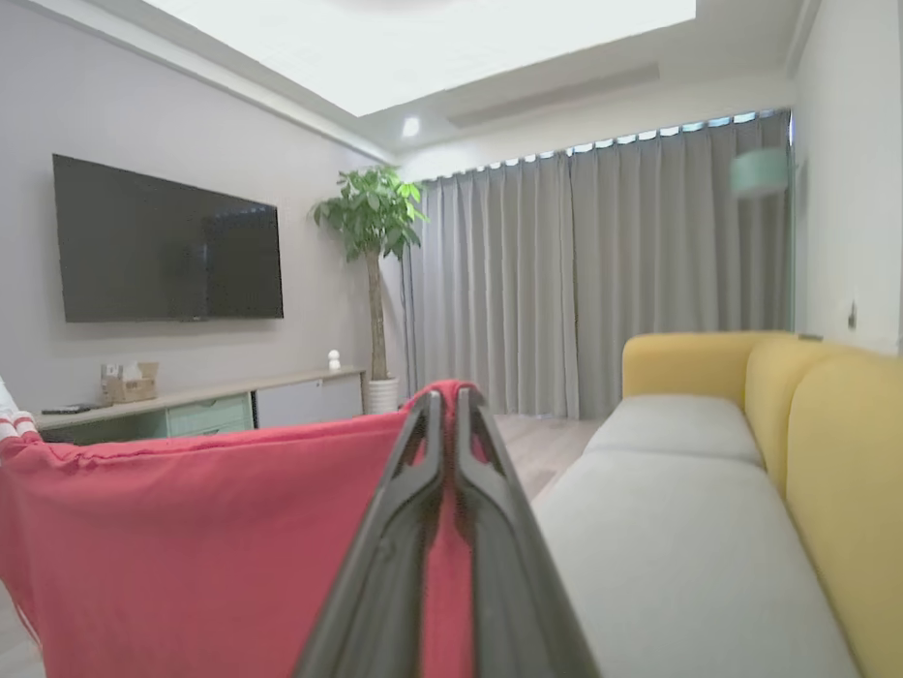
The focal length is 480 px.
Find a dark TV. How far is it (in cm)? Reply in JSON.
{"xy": [167, 245], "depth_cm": 241.9}
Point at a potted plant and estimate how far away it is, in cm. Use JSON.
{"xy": [374, 214], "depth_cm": 347.0}
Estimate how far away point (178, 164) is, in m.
2.579
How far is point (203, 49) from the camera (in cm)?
264.4
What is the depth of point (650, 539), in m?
0.918
